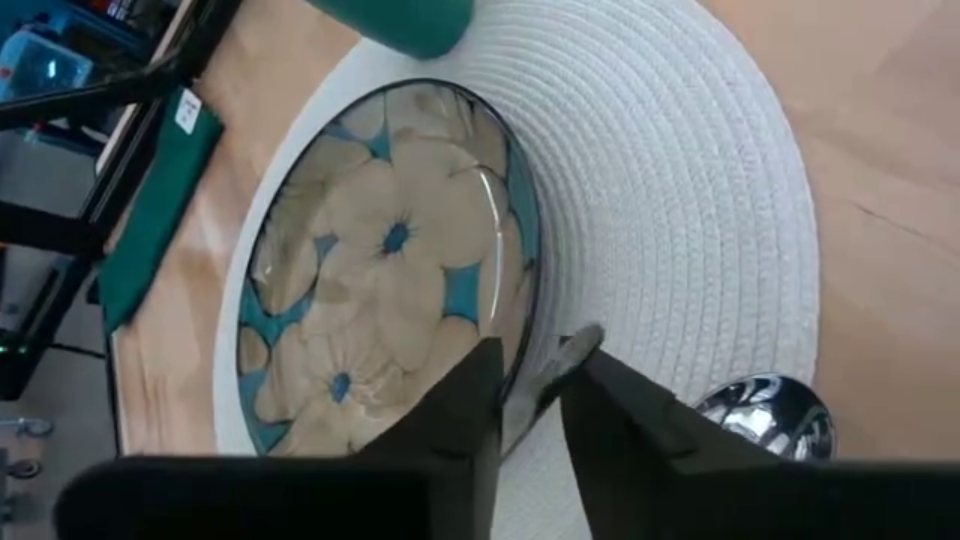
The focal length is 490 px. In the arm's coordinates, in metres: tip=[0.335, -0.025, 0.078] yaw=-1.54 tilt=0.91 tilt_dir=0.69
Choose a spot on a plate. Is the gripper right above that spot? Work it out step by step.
Plate: at (381, 270)
Where the gripper would land: (649, 382)
Error right in the picture ≈ -0.130 m
Error up in the picture ≈ 0.063 m
Picture right, in the arm's axes = (cos(yaw), sin(yaw)) = (cos(-1.54), sin(-1.54)) = (0.031, -1.000)
Picture up, in the arm's axes = (-sin(yaw), cos(yaw)) = (1.000, 0.031)
Move = error right × picture right + error up × picture up = -0.130 × (0.031, -1.000) + 0.063 × (1.000, 0.031) = (0.059, 0.132) m
New position = tip + move = (0.335, -0.025) + (0.059, 0.132) = (0.394, 0.107) m
Length of the move = √(0.059² + 0.132²) = 0.145 m
Lined up (within 0.02 m)? 0.145 ≥ 0.02, so no
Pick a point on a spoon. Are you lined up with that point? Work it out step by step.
Spoon: at (773, 417)
Where the gripper would land: (649, 382)
Error right in the picture ≈ 0.038 m
Error up in the picture ≈ -0.012 m
Picture right, in the arm's axes = (cos(yaw), sin(yaw)) = (cos(-1.54), sin(-1.54)) = (0.031, -1.000)
Picture up, in the arm's axes = (-sin(yaw), cos(yaw)) = (1.000, 0.031)
Move = error right × picture right + error up × picture up = 0.038 × (0.031, -1.000) + (-0.012) × (1.000, 0.031) = (-0.011, -0.038) m
New position = tip + move = (0.335, -0.025) + (-0.011, -0.038) = (0.324, -0.063) m
Length of the move = √((-0.011)² + (-0.038)²) = 0.040 m
Lined up (within 0.02 m)? 0.040 ≥ 0.02, so no
